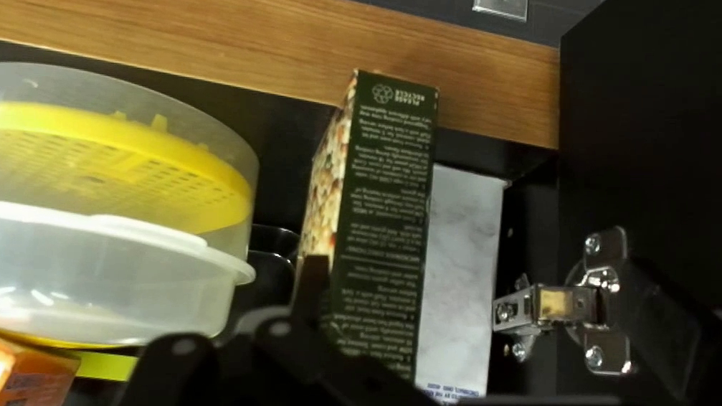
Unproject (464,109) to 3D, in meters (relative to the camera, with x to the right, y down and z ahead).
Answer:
(0.050, -0.045, 0.251)

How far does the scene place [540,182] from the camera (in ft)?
0.87

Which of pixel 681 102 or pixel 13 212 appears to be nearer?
pixel 681 102

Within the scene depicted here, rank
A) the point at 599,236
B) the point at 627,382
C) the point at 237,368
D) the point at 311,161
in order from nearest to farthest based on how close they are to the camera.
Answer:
1. the point at 237,368
2. the point at 627,382
3. the point at 599,236
4. the point at 311,161

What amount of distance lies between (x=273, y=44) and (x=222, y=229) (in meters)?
0.10

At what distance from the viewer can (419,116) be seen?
7.94 inches

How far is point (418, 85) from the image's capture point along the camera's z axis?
0.21m

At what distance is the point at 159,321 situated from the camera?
0.802ft

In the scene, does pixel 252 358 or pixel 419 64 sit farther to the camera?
pixel 419 64

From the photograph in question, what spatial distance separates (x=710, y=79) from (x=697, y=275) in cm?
6.2

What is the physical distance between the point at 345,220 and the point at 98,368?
1.079 feet

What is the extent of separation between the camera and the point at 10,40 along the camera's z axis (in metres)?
0.22

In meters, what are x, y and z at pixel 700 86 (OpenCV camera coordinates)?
(0.110, -0.038, 0.168)

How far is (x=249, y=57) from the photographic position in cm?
24.2

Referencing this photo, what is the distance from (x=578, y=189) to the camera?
0.22 m

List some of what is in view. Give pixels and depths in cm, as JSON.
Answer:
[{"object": "metal hinge", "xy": [553, 306], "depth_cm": 20.9}, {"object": "dark green food box", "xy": [385, 204], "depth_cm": 18.8}, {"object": "yellow basket", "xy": [92, 168], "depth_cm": 23.5}, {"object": "pale marbled packet", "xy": [460, 269], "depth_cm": 26.7}]

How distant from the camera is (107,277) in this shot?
227 mm

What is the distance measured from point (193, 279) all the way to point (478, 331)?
142 mm
